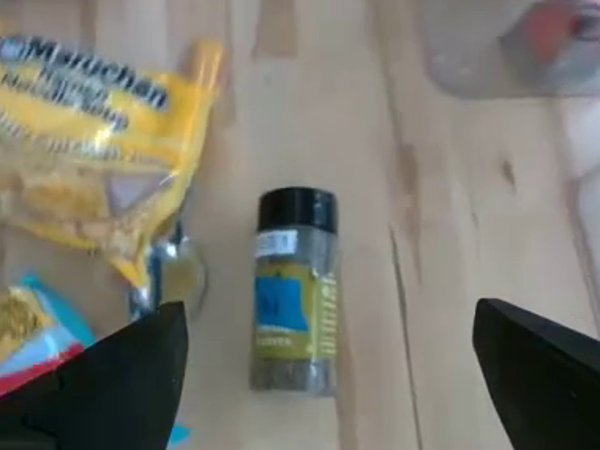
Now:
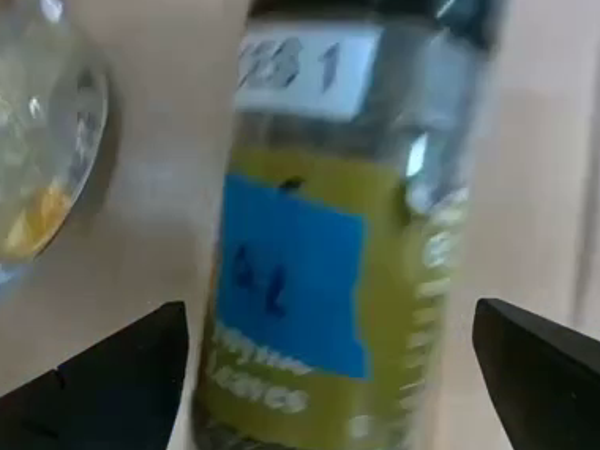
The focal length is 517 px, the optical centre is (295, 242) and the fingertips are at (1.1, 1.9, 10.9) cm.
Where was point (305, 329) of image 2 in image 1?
[287, 317]
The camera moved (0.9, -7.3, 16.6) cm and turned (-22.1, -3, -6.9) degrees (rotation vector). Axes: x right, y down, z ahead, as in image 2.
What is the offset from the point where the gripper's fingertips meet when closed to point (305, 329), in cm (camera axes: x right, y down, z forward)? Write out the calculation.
Match in image 1: (287, 317)
Lens distortion: small
Corrected for the turn = (287, 317) rotated by (22.1, 3, 6.9) degrees = (318, 115)
Parallax in y = 115 - 329 = -214 px
Pixels from centre = 115 - 242 = -127 px
Depth = (focal length · move down - pixels from centre · move ahead) / parallax = (517 · (-7.3) - (-127) · 16.6) / (-214) = (-3774.1 - (-2108.2)) / (-214) = -1665.9 / (-214) = 7.8 cm
Right of the camera = (x - centre x) · depth / focal length = (305 - 295) · 7.8 / 517 = 0.2 cm
Down from the camera = (y - centre y) · depth / focal length = (329 - 242) · 7.8 / 517 = 1.3 cm
From the fingertips = (right, down, depth) - fingertips = (0.2, 1.3, 7.8) - (1.1, 1.9, 10.9) = (-0.9, -0.6, -3.1) cm
Between the fingers? maybe
